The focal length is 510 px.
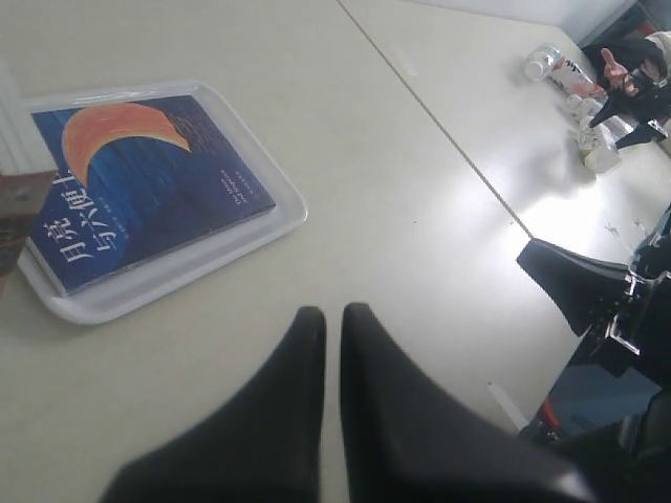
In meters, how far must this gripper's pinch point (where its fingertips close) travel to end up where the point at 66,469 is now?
0.256

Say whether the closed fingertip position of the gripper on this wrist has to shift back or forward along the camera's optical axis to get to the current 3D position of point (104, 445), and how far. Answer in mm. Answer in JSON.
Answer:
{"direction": "forward", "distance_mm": 193}

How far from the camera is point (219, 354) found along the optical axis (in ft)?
1.273

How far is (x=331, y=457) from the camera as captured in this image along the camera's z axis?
39.1cm

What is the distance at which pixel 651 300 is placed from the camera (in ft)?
1.187

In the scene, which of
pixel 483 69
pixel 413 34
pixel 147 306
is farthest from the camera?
pixel 483 69

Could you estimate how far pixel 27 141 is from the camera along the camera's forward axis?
0.153 meters

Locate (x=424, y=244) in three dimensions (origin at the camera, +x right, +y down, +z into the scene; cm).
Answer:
(10.8, 2.0, 61.4)

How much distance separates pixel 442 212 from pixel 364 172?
0.416ft

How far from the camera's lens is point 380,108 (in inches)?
29.56

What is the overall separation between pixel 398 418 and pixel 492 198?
0.753 metres

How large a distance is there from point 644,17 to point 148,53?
259.1 cm

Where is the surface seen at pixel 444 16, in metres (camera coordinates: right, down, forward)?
(0.250, -0.479, 1.174)

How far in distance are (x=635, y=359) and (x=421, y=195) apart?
0.379m

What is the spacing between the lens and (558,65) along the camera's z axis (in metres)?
1.323

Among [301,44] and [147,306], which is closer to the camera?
[147,306]

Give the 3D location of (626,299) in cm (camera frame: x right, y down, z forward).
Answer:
(20.6, 5.0, 36.6)

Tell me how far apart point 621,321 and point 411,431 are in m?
0.350

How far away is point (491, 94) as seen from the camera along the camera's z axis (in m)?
1.043

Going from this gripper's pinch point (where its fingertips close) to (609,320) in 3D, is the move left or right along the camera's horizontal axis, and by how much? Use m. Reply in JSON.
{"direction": "right", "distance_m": 0.189}

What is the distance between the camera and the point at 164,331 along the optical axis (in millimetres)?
375

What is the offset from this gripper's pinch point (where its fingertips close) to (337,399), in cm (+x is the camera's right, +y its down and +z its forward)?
(0.1, 10.9, 30.3)

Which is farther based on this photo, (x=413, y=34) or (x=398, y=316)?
(x=413, y=34)

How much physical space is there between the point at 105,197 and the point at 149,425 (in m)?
0.174

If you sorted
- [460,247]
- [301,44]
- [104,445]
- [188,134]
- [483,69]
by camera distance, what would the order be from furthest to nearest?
[483,69]
[301,44]
[460,247]
[188,134]
[104,445]

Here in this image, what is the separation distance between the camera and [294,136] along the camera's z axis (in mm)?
594

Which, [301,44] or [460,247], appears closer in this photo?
[460,247]
